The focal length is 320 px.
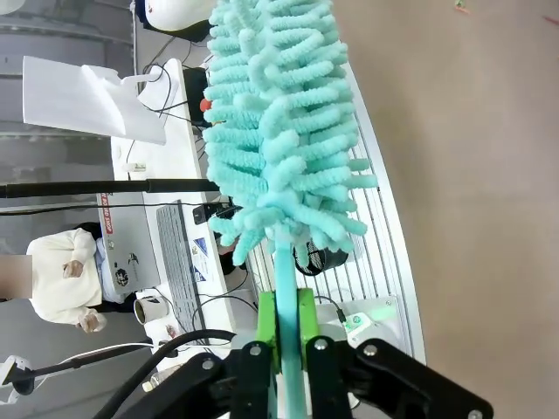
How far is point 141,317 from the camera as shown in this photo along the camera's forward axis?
3.130ft

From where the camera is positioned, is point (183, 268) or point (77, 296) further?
point (77, 296)

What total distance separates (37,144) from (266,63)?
3114 millimetres

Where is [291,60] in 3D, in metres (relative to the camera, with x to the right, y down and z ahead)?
(0.005, -0.066, 0.122)

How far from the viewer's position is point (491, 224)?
0.37 m

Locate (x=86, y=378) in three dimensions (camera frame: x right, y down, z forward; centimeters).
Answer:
(-141.2, 119.2, 177.6)

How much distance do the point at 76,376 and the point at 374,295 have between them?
7.300ft

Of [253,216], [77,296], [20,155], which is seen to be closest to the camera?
[253,216]

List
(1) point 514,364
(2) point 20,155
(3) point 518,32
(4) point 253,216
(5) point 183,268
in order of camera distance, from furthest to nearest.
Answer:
(2) point 20,155 → (5) point 183,268 → (1) point 514,364 → (3) point 518,32 → (4) point 253,216

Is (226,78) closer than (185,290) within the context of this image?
Yes

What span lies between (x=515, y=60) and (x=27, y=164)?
10.425ft

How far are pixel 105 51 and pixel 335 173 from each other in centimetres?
410.6

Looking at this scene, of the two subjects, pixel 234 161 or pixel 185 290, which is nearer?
pixel 234 161

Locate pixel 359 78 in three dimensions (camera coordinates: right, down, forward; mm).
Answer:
(133, -229, 480)

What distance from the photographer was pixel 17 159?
206.0cm

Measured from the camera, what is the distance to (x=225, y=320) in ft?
2.60

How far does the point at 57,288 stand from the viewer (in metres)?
1.28

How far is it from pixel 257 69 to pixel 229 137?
0.100 ft

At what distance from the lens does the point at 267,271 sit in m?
0.82

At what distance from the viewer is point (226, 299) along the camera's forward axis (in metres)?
0.80

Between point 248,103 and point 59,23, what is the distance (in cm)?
423.2

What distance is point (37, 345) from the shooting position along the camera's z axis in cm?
158.3

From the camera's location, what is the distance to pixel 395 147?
454 mm
